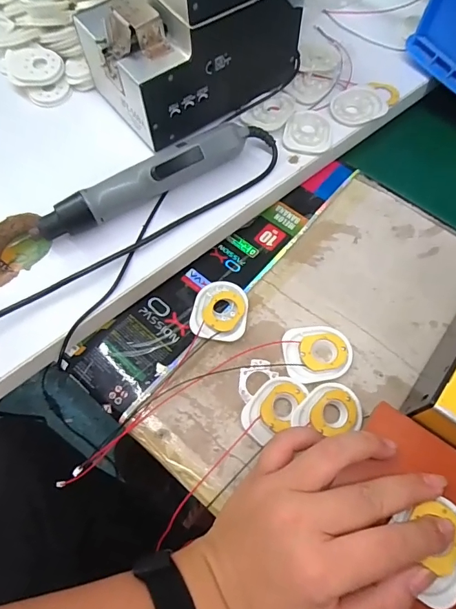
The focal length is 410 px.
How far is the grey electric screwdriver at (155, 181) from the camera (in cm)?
38.0
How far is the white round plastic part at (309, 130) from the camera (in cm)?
42.6
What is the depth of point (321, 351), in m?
0.351
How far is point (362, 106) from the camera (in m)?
0.444
